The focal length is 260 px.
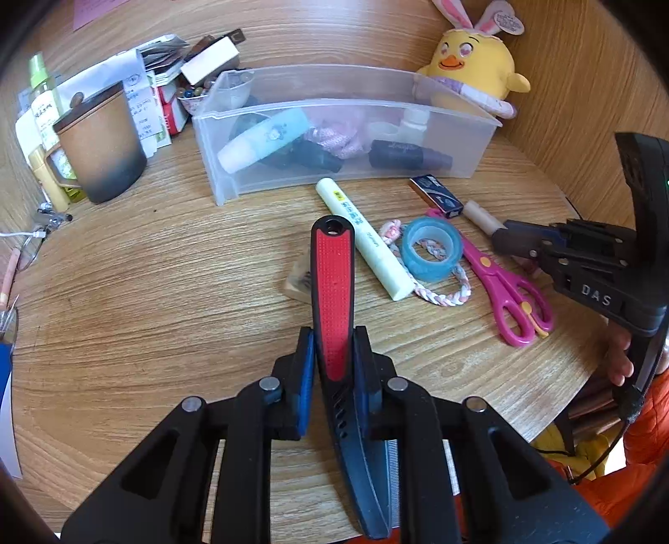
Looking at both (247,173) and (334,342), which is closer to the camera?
(334,342)

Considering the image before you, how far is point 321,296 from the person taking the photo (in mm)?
118

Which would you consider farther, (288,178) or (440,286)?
(288,178)

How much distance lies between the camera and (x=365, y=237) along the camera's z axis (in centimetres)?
15.7

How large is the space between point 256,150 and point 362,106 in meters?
0.080

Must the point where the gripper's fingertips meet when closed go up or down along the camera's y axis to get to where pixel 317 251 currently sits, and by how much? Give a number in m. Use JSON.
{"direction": "up", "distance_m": 0.045}

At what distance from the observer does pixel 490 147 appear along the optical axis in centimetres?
30.4

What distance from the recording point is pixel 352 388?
0.098 metres

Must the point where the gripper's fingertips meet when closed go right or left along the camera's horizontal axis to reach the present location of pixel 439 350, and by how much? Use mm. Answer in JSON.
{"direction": "right", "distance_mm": 60}

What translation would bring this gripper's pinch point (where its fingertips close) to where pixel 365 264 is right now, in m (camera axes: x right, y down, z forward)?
(0.020, -0.039, 0.032)

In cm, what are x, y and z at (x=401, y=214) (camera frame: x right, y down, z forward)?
(5.3, -4.4, 19.4)

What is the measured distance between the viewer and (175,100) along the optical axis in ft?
0.746

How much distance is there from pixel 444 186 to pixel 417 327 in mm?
152

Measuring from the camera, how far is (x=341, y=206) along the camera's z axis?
6.79 inches

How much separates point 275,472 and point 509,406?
0.441 ft

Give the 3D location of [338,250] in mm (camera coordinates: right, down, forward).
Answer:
(2, -10, 131)

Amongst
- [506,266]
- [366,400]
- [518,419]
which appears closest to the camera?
[366,400]

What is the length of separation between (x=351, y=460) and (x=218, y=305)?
110 millimetres

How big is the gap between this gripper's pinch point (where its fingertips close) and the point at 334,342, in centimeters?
2.4

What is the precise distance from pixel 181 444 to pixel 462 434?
0.252 ft

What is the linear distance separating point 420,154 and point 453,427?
20.8cm

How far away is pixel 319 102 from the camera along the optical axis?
0.463 ft

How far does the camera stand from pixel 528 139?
297 mm

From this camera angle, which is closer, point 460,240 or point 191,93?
point 460,240

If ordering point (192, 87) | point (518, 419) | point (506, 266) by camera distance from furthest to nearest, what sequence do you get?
point (192, 87) > point (506, 266) > point (518, 419)

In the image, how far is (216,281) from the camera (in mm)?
149

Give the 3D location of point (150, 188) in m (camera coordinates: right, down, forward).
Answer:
(-0.187, -0.084, 0.202)
